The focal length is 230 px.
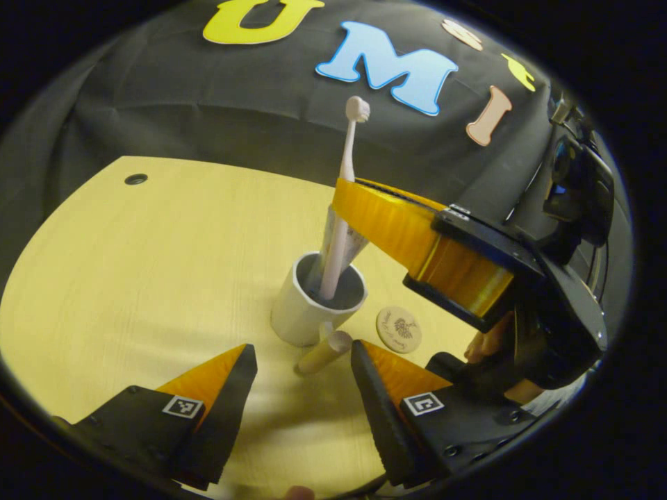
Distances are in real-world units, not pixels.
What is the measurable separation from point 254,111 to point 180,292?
544 mm

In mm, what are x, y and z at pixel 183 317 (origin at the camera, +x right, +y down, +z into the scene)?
(-185, 95, 220)

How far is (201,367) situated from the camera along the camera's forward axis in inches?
3.76

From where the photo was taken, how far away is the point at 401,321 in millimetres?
374

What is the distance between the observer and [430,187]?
731 mm

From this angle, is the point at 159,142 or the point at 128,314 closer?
the point at 128,314

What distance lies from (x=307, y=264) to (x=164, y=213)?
12.23 inches

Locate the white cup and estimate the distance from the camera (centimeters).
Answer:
(303, 316), 21.2 centimeters

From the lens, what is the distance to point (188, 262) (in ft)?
0.918

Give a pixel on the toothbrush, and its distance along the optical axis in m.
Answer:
(338, 239), 0.172 m

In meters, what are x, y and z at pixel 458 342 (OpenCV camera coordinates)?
(0.286, 0.223, 0.398)

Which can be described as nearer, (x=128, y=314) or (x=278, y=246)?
(x=128, y=314)

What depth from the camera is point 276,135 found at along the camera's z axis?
0.537 metres

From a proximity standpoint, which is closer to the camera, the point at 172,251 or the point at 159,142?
the point at 172,251

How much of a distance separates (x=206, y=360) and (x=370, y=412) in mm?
205

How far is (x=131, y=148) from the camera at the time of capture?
1.355 feet

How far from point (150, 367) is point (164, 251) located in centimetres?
20.1

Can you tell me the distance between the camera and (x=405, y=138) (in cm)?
60.4

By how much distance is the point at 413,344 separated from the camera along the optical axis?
1.125 ft
